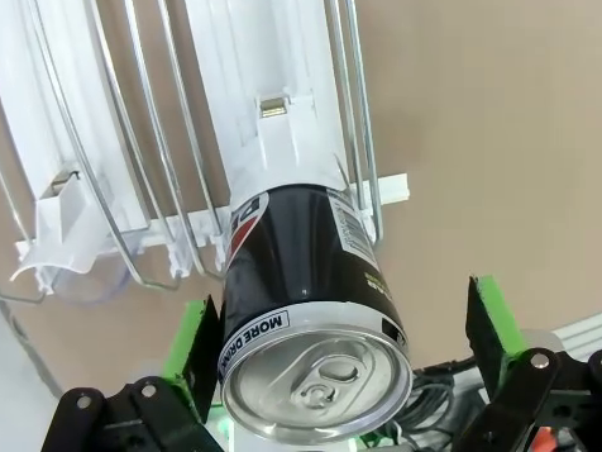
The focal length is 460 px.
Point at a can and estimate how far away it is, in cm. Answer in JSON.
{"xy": [315, 370], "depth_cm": 11.6}
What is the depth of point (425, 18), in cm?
22.7
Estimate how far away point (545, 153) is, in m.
0.27
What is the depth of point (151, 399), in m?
0.09
